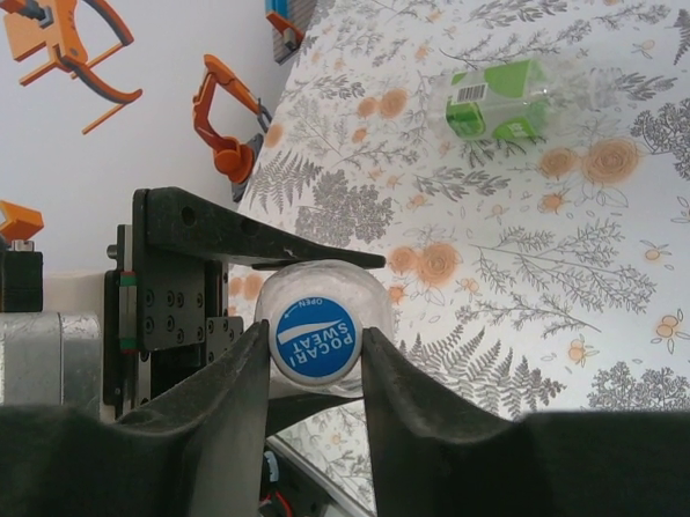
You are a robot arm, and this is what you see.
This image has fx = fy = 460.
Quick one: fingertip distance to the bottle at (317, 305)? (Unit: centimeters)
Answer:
About 1.4 centimetres straight-line.
